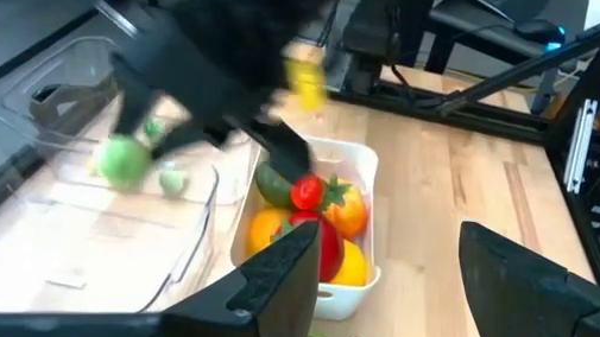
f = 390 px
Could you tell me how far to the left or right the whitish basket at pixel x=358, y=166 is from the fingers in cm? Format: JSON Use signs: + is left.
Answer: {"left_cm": 1.2}
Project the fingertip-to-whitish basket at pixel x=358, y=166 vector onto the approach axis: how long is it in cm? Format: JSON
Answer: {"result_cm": 36.0}
